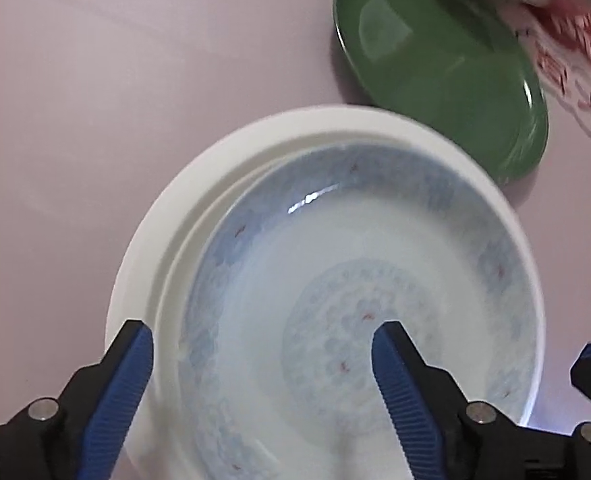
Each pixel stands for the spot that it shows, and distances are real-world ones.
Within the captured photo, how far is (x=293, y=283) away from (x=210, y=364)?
0.159ft

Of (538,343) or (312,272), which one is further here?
(538,343)

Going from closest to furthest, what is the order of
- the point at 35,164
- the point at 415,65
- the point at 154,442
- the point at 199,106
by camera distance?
the point at 154,442
the point at 35,164
the point at 199,106
the point at 415,65

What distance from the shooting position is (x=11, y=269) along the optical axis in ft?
0.49

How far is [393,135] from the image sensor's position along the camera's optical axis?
7.60 inches

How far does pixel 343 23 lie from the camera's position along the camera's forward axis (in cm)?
21.7

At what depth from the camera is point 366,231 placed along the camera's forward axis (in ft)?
0.63

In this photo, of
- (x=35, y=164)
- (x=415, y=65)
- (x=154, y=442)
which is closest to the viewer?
(x=154, y=442)

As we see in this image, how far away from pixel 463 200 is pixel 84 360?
192 millimetres

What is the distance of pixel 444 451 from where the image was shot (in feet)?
0.23

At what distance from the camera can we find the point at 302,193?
0.18m

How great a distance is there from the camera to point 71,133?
16.8cm

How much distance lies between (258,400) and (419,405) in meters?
0.09

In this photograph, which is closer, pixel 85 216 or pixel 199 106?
pixel 85 216

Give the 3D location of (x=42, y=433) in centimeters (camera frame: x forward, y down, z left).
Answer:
(6.1, 3.7, 4.6)

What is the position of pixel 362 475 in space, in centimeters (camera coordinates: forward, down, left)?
(16.5, 10.6, -3.2)

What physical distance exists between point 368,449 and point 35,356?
15.2 centimetres

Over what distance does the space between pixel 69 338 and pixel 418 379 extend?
0.450ft

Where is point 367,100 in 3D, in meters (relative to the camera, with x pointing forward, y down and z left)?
(0.224, -0.079, -0.042)

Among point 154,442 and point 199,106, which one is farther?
point 199,106

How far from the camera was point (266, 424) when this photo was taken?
0.16 metres

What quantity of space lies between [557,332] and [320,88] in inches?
8.80

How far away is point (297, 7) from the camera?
0.23m
